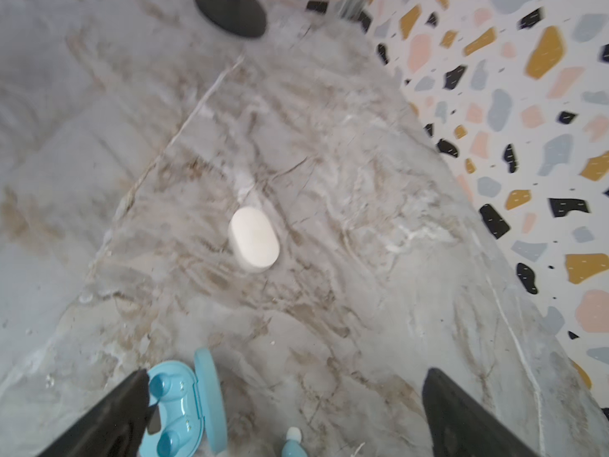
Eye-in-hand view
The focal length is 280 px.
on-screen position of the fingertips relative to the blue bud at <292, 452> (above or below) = above
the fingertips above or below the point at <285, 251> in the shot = below
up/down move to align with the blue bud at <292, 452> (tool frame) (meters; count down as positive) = 0.149
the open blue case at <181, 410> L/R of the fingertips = left
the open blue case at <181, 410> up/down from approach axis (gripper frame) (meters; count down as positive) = 0.102
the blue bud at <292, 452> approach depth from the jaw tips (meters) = 0.055
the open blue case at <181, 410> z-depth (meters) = 0.190
